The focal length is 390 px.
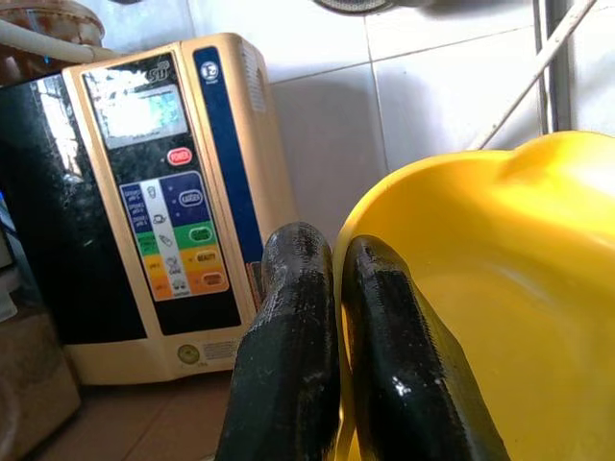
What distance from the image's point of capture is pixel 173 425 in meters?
0.313

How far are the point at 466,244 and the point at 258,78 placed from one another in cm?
23.8

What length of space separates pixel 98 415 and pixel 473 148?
44.6cm

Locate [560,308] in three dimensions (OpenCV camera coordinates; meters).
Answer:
(0.097, 0.030, 0.146)

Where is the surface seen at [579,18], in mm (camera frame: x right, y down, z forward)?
(201, -155, 281)

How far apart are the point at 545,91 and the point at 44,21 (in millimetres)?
470

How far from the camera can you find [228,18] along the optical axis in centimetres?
44.1

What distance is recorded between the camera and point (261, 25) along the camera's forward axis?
43.8cm

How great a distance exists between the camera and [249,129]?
0.950 feet

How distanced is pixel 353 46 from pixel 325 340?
1.413 feet

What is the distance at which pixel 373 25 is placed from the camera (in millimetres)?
421

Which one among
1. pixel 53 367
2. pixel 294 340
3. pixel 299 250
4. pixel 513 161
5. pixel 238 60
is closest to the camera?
pixel 294 340

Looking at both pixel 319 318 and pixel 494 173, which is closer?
pixel 319 318

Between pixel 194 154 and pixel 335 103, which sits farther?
pixel 335 103

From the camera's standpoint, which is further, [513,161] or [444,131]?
[444,131]

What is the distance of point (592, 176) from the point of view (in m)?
0.140

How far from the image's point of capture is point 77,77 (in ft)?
0.962

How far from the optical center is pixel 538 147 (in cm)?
13.7

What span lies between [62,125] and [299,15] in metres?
0.273

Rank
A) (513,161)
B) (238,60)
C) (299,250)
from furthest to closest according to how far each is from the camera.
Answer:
(238,60)
(513,161)
(299,250)

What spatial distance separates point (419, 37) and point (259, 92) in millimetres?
210

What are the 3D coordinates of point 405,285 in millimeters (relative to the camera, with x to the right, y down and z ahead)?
(18, 10, 71)

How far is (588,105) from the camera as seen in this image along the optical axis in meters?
0.399
